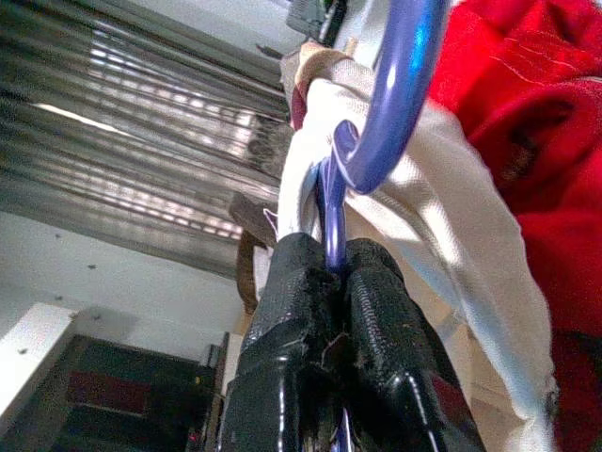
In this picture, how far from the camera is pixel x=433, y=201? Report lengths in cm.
11.1 cm.
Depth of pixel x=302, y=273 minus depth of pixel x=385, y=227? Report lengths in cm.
-4.3 cm.
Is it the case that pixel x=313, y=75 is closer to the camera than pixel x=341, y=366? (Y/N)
N.
